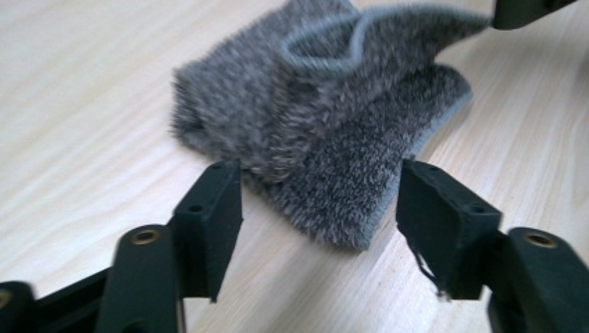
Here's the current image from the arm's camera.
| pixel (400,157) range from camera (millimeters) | 160 |
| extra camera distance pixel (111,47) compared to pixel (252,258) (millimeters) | 61 |
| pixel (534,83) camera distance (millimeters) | 221 |
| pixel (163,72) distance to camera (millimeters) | 197 |
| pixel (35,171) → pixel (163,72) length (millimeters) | 91 |
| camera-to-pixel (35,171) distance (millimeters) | 156 |
